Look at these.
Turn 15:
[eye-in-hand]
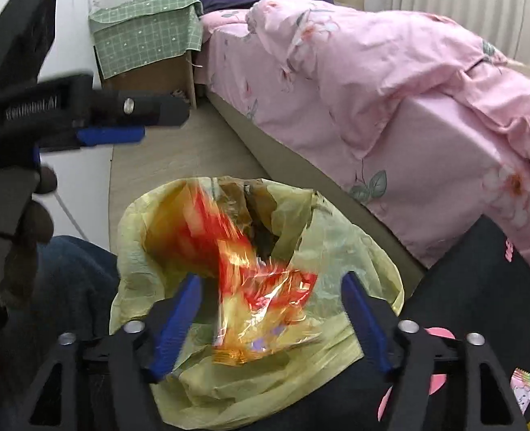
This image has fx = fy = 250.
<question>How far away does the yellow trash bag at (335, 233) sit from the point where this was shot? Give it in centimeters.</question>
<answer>19.2</answer>
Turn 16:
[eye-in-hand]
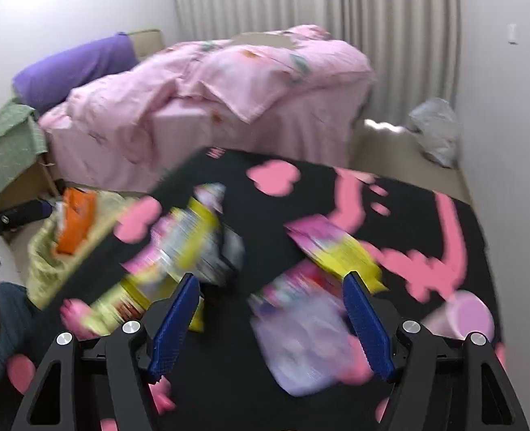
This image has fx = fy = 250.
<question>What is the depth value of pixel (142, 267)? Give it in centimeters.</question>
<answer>20.9</answer>
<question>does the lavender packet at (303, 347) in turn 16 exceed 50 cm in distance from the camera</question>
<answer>nope</answer>
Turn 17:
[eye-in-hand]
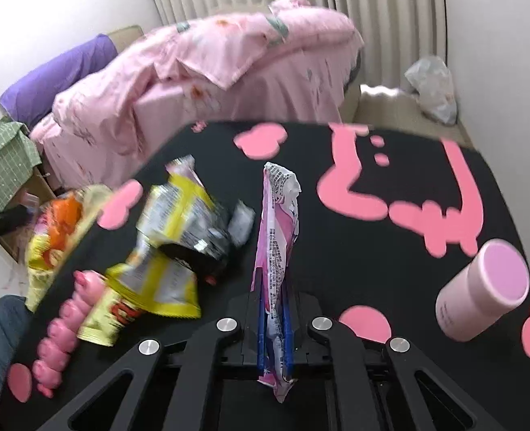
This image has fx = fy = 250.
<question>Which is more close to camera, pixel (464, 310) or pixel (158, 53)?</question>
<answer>pixel (464, 310)</answer>
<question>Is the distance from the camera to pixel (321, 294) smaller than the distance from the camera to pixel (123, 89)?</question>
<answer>yep</answer>
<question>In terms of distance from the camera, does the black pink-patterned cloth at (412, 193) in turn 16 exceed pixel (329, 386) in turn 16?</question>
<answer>yep</answer>
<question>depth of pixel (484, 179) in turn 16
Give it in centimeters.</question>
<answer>85.4</answer>
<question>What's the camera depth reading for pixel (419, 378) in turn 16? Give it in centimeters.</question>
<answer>4.8</answer>
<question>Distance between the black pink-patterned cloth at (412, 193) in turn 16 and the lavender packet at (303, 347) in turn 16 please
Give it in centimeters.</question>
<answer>30.4</answer>
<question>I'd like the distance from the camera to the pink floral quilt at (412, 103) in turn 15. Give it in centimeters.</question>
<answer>32.2</answer>
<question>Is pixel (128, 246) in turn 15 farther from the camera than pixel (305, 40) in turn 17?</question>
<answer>nope</answer>
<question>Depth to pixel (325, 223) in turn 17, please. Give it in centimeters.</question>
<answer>23.3</answer>
